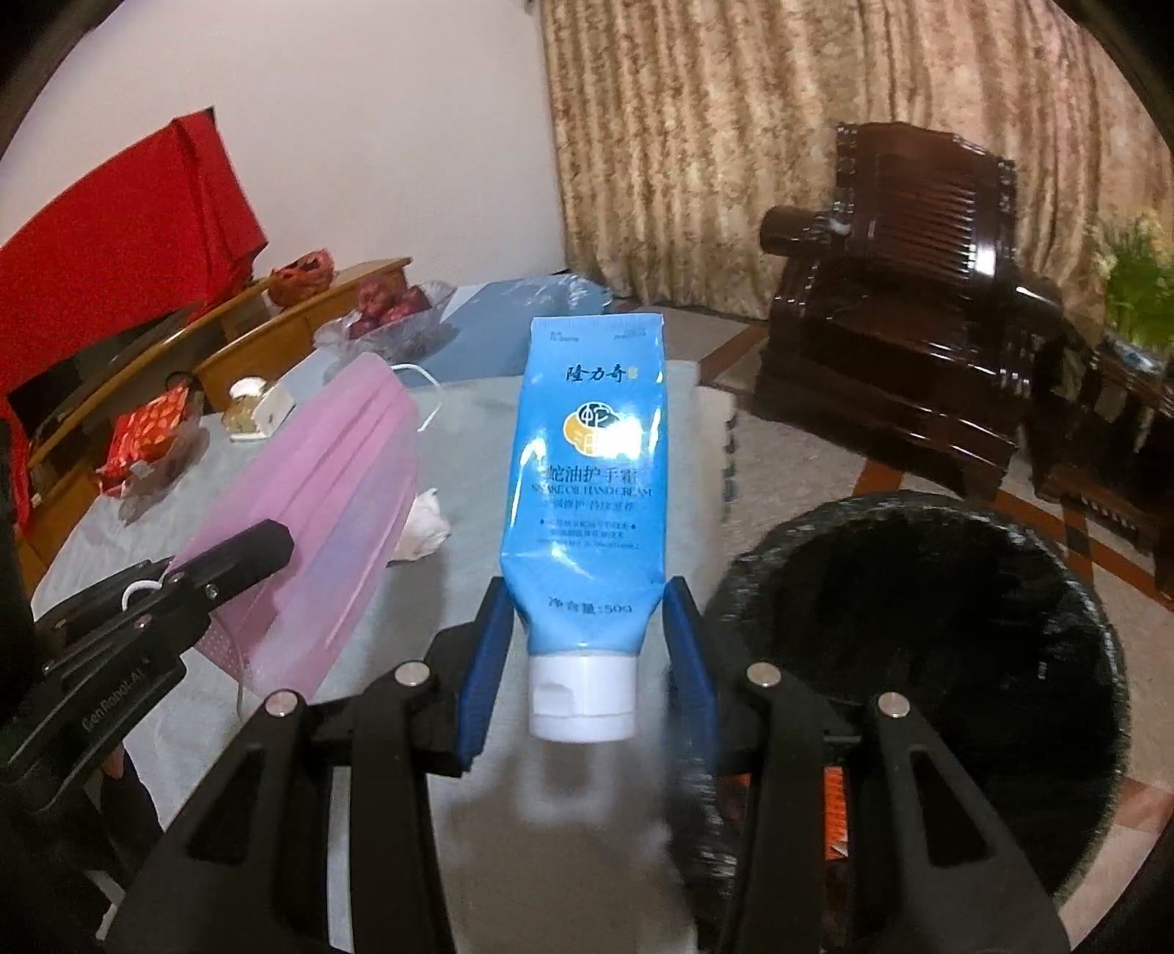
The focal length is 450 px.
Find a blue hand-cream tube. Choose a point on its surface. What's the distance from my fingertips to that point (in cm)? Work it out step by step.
Where the fingertips would meet: pixel (592, 605), depth ~ 12.9 cm
Blue hand-cream tube: pixel (588, 468), depth ~ 13.1 cm
Forward = object depth - fingertip depth = 13.1 - 12.9 = 0.2 cm
Right of the fingertips ~ -0.1 cm
Down from the fingertips ~ -4.0 cm
Distance = sqrt(forward**2 + right**2 + down**2) = sqrt(0.2**2 + (-0.1)**2 + (-4.0)**2) = 4.0 cm
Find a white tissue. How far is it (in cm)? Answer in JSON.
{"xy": [425, 528], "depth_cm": 34.0}
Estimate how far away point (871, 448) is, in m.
1.106
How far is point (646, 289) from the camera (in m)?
2.242
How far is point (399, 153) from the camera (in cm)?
144.9
